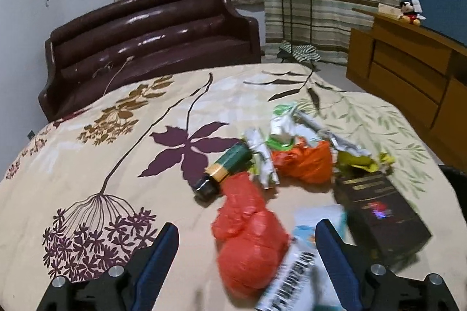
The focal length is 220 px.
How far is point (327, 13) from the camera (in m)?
1.648
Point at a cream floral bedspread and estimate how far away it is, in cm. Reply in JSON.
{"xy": [91, 190], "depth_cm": 22.3}
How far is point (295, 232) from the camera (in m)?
0.162
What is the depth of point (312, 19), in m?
1.701
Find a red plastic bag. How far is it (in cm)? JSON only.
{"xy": [254, 239], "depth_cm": 13.4}
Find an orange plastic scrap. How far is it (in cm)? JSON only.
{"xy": [310, 164], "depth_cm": 19.6}
